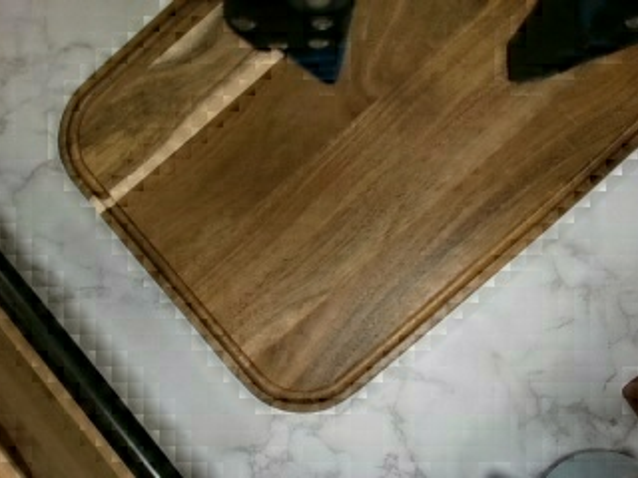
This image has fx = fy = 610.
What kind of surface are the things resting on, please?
They are on a white and grey surface with a marble pattern.
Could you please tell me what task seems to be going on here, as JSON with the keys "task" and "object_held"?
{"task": "unclear; the gripper is positioned over a wooden board", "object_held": null}
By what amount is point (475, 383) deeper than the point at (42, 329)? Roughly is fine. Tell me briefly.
Approximately 7 cm.
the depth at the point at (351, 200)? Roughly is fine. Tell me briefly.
45 cm, roughly.
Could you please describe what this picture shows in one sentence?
A wooden board with rounded corners and a groove around its edge lies on a pale marbled surface, with dark gripper fingers reaching in from the top.
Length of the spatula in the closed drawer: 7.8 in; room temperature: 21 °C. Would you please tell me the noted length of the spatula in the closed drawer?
The spatula in the closed drawer is noted as 7.8 in long.
